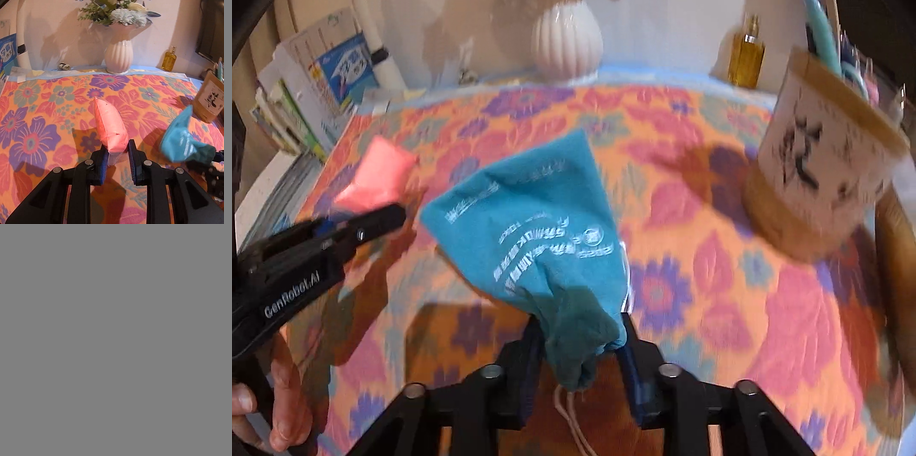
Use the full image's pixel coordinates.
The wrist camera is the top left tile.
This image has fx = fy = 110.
How far back from the lens is the plump pink packet seen at (109, 124)? Roughly is fine. Answer: I'd estimate 10 centimeters.
Depth of the bright floral cloth seen at (33, 107) minus depth of point (107, 122)? Roughly is fine. Answer: Around 9 centimeters, I think.
I'm trying to figure out how much farther back point (67, 34) is than point (138, 162). Any idea? Roughly is fine. Answer: It's 21 centimeters farther away.
Of the amber bottle seen at (169, 60) and point (120, 110), which is a longer way from the camera? Answer: I think the amber bottle seen at (169, 60).
Please tell me the depth of point (64, 168) as seen from the camera. Roughly is fine. Answer: About 12 centimeters from the camera.
If I'm looking through this camera, how far away is point (123, 25)? Roughly is fine. Answer: Roughly 21 centimeters from the viewpoint.
